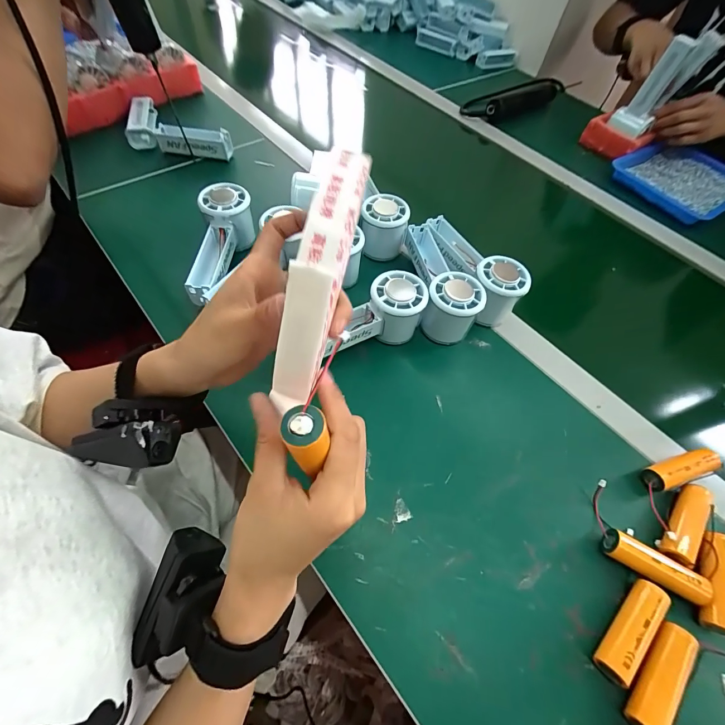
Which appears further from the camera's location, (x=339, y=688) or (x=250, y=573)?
(x=339, y=688)

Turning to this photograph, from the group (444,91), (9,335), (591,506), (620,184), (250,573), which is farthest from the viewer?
(444,91)

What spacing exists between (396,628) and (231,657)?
12.3cm

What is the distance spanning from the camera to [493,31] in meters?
0.788

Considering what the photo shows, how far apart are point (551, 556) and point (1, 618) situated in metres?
0.350

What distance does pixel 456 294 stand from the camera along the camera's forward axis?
1.147 ft

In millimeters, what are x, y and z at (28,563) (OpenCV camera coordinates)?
(-173, 104, 179)

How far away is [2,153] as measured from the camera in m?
0.342

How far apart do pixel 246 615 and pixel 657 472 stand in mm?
351

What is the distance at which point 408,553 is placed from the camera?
277 millimetres

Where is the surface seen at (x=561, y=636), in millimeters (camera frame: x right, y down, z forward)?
(148, 204, 258)

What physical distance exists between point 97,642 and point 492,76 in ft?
3.648

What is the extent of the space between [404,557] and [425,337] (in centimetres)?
21.9

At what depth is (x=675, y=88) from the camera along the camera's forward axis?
57.8cm

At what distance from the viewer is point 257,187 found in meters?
0.560

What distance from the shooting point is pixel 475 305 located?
13.53 inches

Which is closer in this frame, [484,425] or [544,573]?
[544,573]

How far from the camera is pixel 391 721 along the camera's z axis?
0.581 metres

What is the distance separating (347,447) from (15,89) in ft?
1.548

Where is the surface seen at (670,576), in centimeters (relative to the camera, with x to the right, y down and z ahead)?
(23.7, 16.5, 26.6)

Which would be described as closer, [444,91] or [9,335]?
[9,335]

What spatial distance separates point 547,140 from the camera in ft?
2.205

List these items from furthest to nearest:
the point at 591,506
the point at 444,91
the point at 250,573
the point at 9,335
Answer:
the point at 444,91 > the point at 591,506 > the point at 9,335 > the point at 250,573
